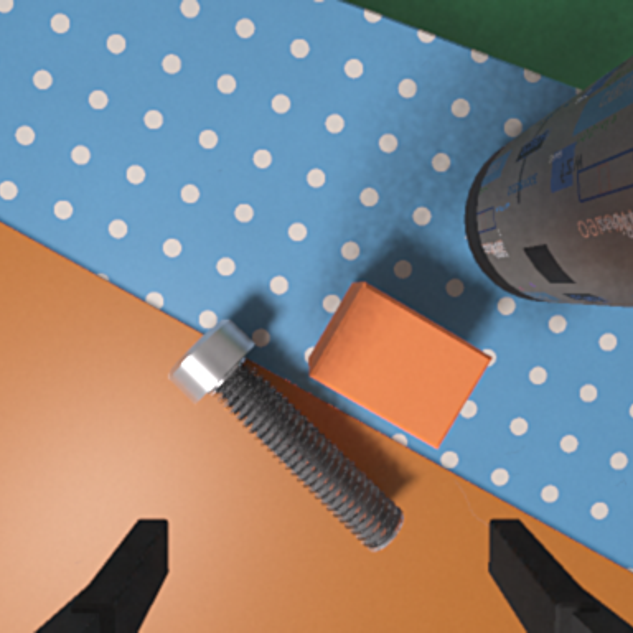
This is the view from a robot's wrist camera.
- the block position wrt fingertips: 2.4 cm to the right, 3.2 cm up, 5.4 cm forward
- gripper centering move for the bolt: 1.2 cm to the left, 0.3 cm up
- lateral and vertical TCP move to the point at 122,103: 7.8 cm to the left, 12.9 cm up
